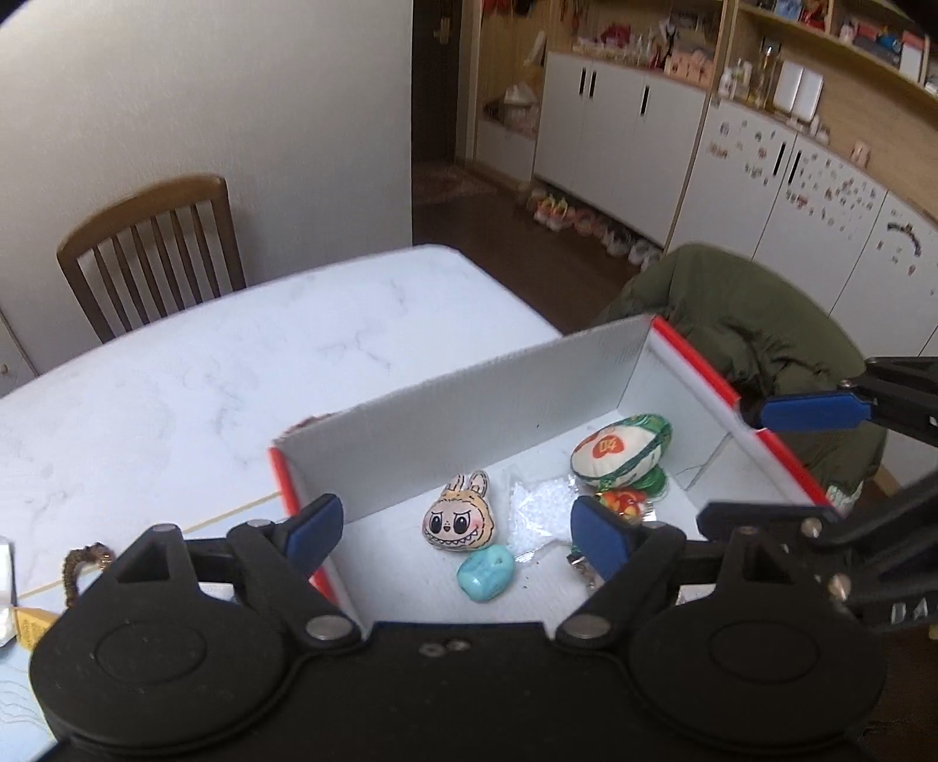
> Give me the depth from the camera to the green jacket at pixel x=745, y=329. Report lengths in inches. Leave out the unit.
22.4
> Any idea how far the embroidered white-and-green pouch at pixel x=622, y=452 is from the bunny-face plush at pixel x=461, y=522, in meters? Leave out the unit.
0.115
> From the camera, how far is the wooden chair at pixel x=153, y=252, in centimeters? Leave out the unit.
83.0
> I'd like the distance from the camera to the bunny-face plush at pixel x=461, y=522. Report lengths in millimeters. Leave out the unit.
269
